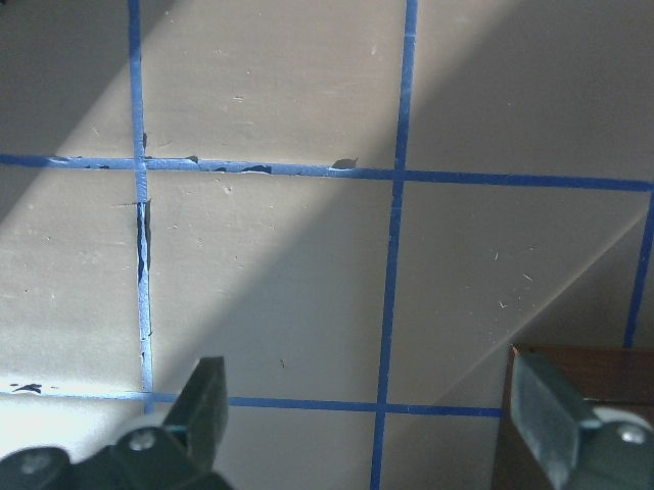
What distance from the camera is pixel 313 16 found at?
420mm

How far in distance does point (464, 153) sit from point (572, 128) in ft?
0.330

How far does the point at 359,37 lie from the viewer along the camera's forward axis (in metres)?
0.420

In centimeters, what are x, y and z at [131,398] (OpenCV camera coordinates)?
(-20.1, 15.6, 47.3)

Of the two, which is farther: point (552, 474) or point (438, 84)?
point (438, 84)

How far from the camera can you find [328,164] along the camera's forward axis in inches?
17.18

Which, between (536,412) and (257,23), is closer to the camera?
(536,412)

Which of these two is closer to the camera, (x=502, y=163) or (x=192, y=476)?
(x=192, y=476)

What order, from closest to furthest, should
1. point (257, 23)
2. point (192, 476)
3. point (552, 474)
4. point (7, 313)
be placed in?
1. point (192, 476)
2. point (552, 474)
3. point (257, 23)
4. point (7, 313)

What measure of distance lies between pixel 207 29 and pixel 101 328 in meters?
0.301

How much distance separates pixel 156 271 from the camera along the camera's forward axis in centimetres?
45.4

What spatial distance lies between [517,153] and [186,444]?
16.12 inches

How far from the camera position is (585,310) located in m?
0.453

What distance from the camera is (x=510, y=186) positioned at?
43.8cm

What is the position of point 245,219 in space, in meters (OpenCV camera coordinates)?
(-0.081, -0.022, 0.446)

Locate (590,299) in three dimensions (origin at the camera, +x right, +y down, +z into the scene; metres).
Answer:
(0.247, 0.054, 0.451)

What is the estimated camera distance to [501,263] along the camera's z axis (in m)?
0.448

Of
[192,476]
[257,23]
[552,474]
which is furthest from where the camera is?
[257,23]

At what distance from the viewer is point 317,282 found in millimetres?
453

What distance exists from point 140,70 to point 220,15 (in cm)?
8.7

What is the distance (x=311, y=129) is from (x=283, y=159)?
0.038 metres

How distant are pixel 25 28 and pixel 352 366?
0.431m

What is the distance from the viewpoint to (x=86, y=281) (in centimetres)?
45.6
